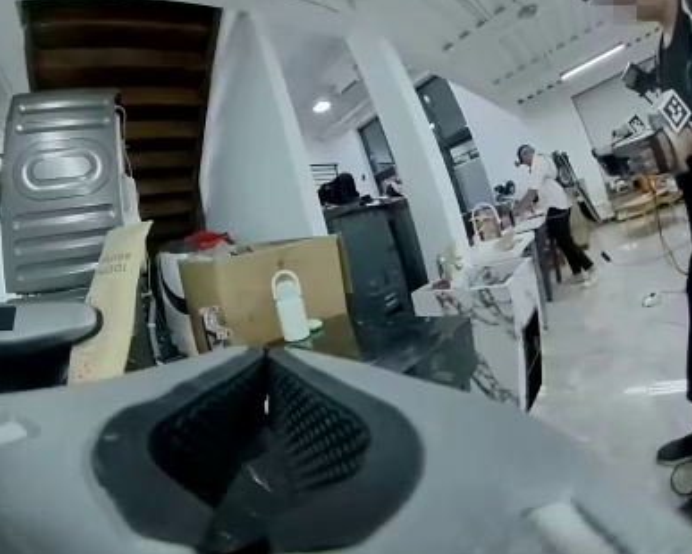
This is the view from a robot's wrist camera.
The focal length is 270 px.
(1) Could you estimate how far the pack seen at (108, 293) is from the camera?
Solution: 15.5 cm
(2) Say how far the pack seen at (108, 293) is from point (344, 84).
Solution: 734.6 cm
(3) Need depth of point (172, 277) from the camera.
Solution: 150.8 cm
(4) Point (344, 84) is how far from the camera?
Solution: 578.2 cm
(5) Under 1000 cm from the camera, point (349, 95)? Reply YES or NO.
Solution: YES
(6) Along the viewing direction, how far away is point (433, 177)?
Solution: 172.3 cm
